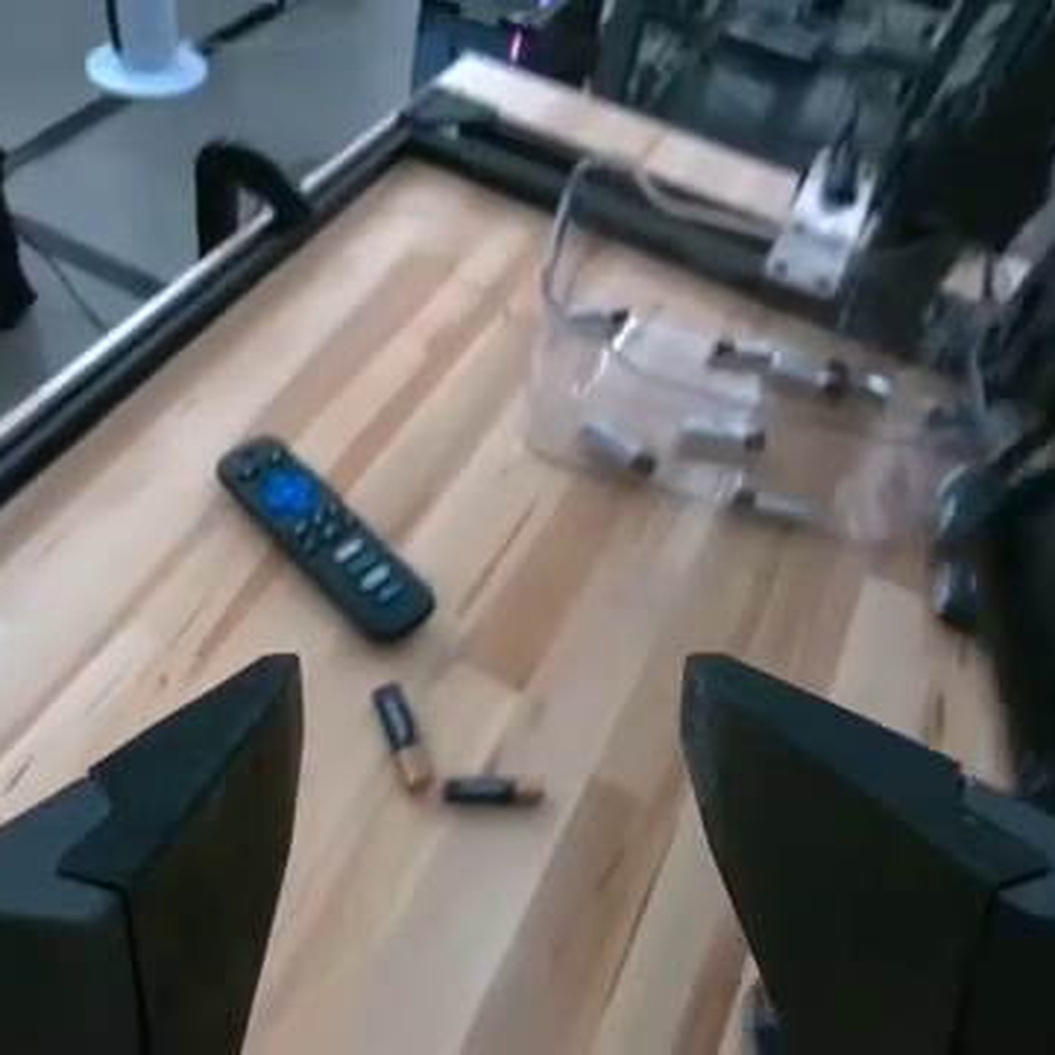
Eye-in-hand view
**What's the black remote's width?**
~1.5 inches

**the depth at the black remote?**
~18.6 inches

